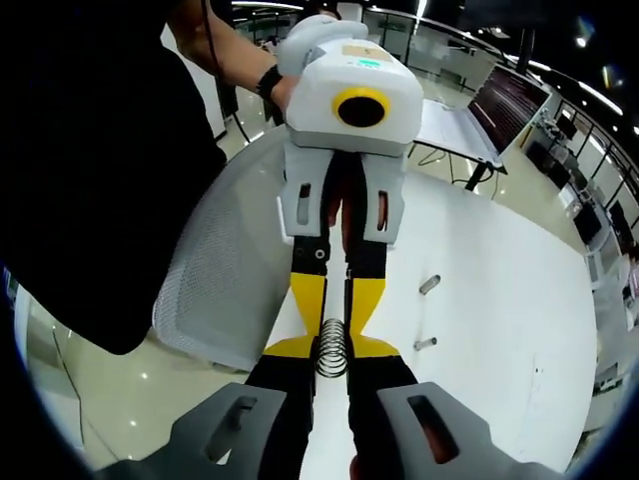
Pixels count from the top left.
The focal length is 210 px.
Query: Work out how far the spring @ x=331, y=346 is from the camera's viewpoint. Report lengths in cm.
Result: 11.1
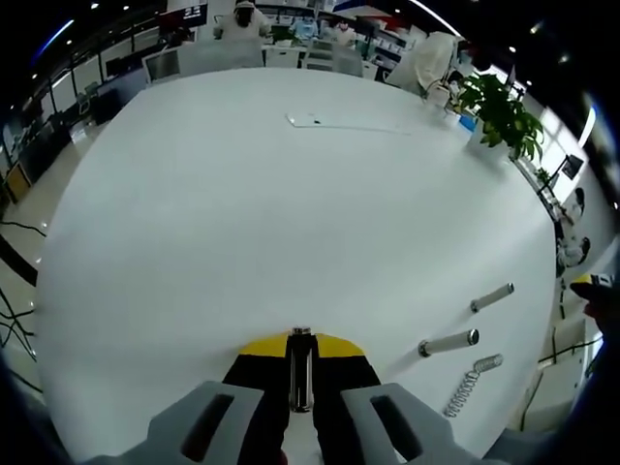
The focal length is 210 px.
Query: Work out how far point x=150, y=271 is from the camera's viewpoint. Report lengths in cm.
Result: 14.1
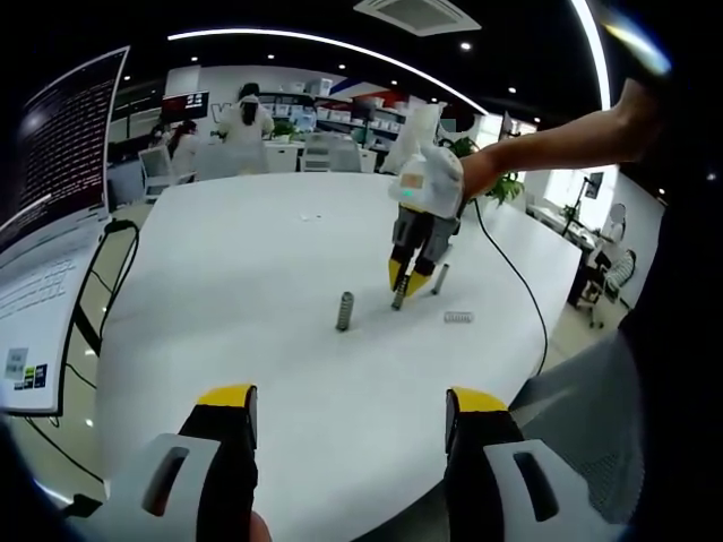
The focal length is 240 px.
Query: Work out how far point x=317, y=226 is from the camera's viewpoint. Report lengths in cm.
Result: 56.7
